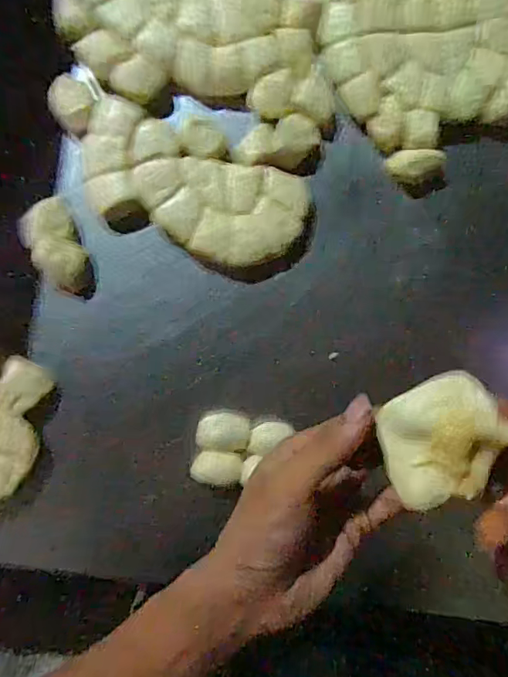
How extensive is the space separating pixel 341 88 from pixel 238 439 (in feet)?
1.171

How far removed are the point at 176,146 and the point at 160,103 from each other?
0.041m

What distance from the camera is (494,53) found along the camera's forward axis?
0.480 m

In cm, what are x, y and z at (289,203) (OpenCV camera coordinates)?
(3.5, -13.0, 48.3)

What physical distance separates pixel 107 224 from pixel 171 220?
6.1 cm

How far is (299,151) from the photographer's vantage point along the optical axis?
0.484m

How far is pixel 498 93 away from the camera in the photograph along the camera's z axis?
1.586ft

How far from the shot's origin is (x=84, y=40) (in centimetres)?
46.0

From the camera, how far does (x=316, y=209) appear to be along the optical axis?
1.612 feet

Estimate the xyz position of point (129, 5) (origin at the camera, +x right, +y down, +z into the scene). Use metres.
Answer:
(-0.109, -0.294, 0.462)

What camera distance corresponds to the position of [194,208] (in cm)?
47.1

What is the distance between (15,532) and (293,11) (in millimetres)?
538

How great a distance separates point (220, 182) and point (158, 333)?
156 mm

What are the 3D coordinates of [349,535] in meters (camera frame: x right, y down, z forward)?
(0.056, 0.116, 0.279)

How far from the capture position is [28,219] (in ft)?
1.508

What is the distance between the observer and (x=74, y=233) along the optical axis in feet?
1.578

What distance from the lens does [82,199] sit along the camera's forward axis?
0.471 m

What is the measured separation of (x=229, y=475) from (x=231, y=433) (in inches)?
1.61
